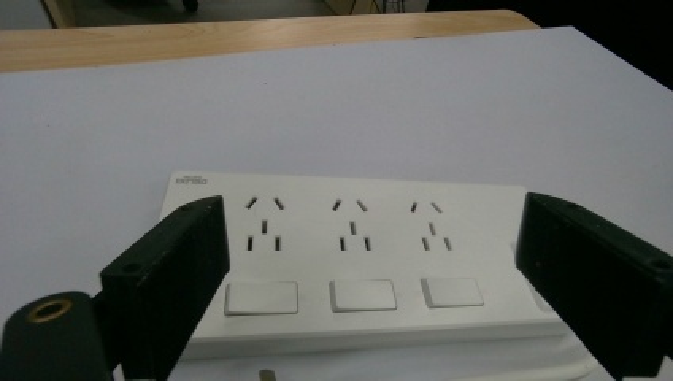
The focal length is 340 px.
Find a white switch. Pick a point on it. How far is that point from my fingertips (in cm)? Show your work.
Where the fingertips would meet: pixel (368, 210), depth ≈ 11.2 cm
White switch: pixel (261, 299), depth ≈ 14.1 cm
Forward = object depth − fingertip depth = 14.1 − 11.2 = 2.9 cm
Right of the fingertips ≈ -4.1 cm
Down from the fingertips ≈ 3.8 cm
Total distance = √(forward² + right² + down²) = √(2.9² + (-4.1)² + 3.8²) = 6.3 cm
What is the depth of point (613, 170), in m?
0.291
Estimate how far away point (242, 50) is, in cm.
33.6
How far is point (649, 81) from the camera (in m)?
0.430
